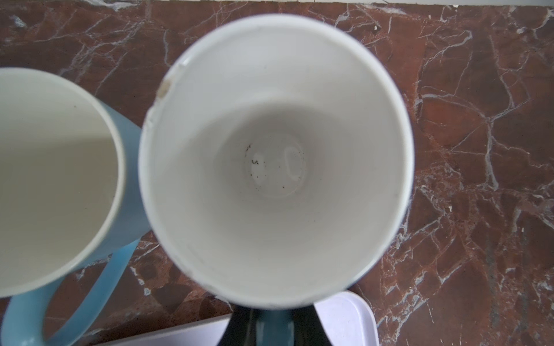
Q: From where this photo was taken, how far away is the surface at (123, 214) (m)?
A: 0.082 m
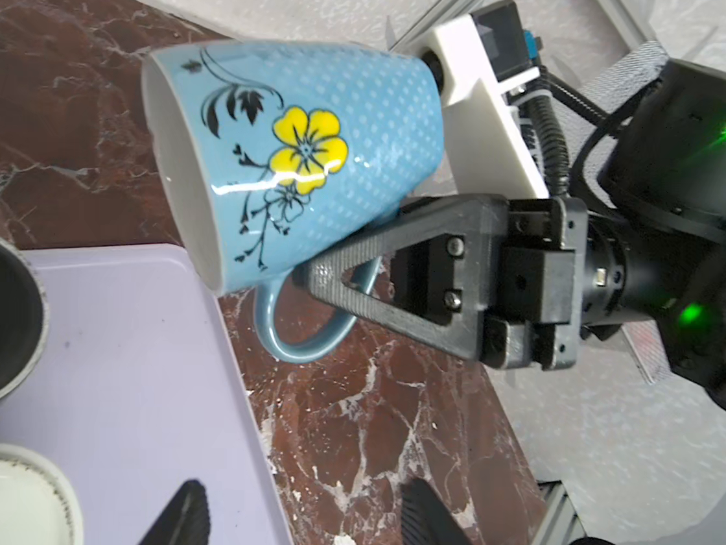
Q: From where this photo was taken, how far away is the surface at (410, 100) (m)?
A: 0.164 m
